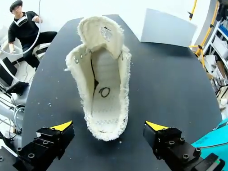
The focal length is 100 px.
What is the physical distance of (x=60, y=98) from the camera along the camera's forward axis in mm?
199

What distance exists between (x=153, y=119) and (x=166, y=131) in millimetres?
117

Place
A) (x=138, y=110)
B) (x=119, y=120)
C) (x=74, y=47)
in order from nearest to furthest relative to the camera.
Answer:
(x=119, y=120) → (x=138, y=110) → (x=74, y=47)

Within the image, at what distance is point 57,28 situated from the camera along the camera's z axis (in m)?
1.22

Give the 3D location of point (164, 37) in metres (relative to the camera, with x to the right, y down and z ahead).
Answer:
(0.204, -0.195, 0.309)

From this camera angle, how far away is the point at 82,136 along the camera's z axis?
158mm

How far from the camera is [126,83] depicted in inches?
5.38

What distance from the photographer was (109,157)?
5.46 inches

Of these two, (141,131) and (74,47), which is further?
(74,47)

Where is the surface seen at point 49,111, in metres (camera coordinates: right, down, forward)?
(-0.150, 0.060, 0.179)

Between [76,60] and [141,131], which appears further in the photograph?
[141,131]

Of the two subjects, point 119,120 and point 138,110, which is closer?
point 119,120

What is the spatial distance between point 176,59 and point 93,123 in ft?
1.11

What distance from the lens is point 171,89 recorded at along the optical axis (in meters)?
0.22

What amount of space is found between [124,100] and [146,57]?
195 millimetres

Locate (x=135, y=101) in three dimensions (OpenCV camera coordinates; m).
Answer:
(0.046, 0.035, 0.200)

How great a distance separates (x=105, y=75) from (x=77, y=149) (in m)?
0.17

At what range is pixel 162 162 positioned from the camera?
128 millimetres

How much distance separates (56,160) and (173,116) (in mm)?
278

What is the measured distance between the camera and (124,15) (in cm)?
41.6

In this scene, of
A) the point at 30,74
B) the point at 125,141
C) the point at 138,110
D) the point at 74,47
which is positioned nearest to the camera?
the point at 125,141

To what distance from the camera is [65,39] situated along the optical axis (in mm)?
342

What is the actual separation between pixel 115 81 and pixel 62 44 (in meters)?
0.29
